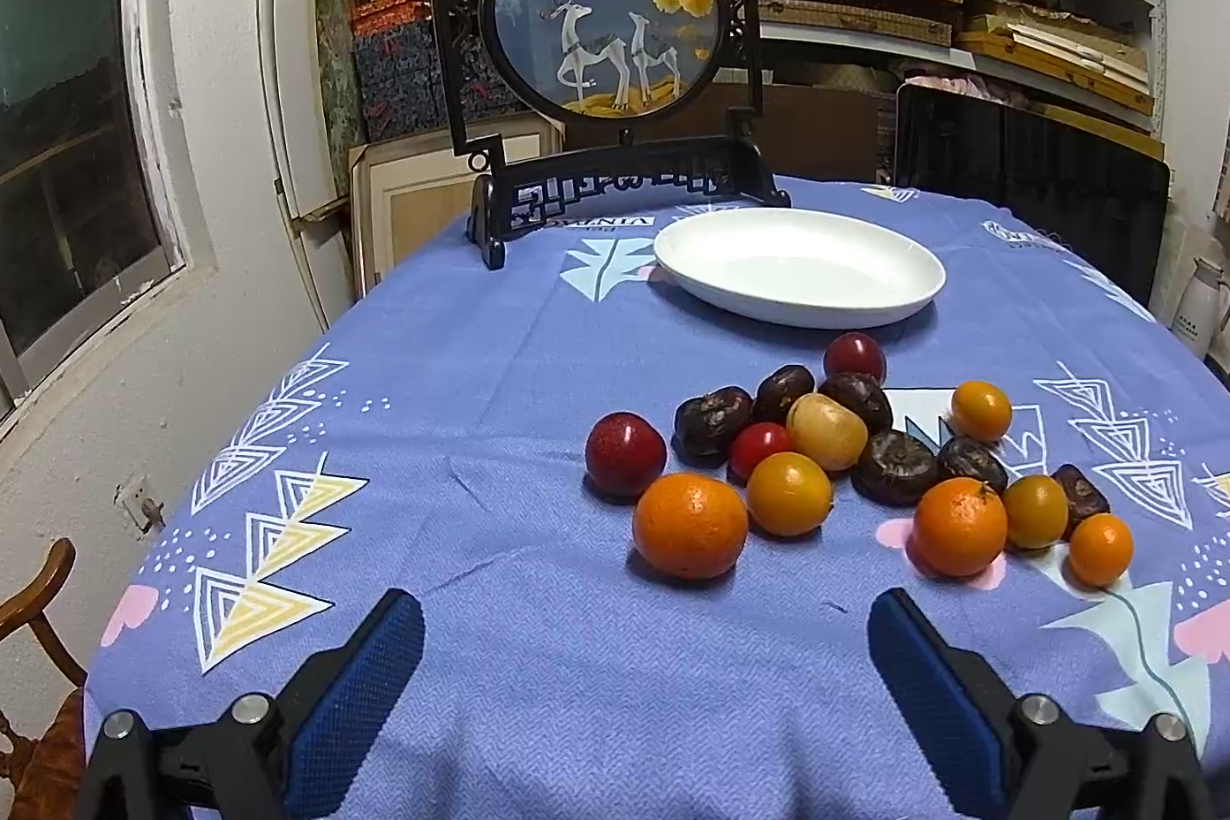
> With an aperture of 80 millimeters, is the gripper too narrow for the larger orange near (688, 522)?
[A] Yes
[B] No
B
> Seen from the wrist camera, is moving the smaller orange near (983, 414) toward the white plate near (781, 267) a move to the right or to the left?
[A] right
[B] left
B
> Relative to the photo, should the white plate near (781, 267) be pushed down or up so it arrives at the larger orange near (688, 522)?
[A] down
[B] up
A
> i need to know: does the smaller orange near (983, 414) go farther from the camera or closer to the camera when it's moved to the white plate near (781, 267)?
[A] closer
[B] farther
B
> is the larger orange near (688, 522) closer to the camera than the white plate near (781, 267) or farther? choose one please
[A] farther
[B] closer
B
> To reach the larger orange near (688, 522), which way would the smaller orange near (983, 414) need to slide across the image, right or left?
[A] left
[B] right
A
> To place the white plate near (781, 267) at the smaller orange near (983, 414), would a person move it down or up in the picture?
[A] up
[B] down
B
